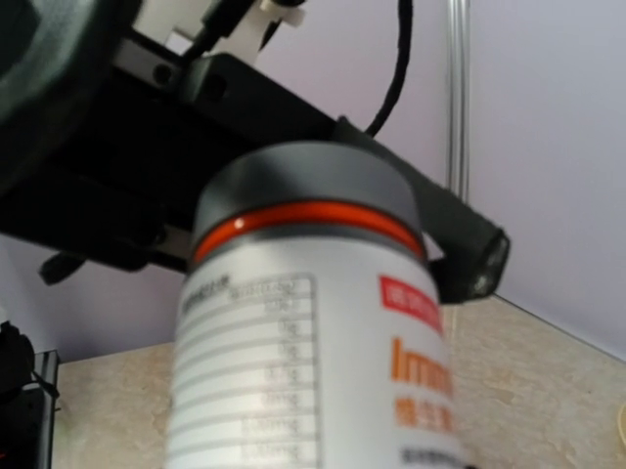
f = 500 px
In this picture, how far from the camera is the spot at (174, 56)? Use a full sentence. Relative to the camera, the spot at (174, 56) sits at a depth of 5.6 inches.
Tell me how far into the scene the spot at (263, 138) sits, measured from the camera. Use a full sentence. Looking through the camera, the spot at (263, 138) is about 5.7 inches away.
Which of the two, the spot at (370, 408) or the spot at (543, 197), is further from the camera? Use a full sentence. Of the two, the spot at (370, 408) and the spot at (543, 197), the farther is the spot at (543, 197).
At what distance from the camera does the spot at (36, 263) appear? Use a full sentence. The photo places the spot at (36, 263) at a depth of 26.2 inches.
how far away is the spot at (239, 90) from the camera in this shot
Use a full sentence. In this image, the depth of the spot at (239, 90) is roughly 5.4 inches.
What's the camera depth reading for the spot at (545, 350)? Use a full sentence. The range from the camera to the spot at (545, 350) is 25.7 inches.
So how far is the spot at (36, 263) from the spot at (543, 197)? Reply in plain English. Straight-line distance, the spot at (36, 263) to the spot at (543, 197): 30.6 inches.
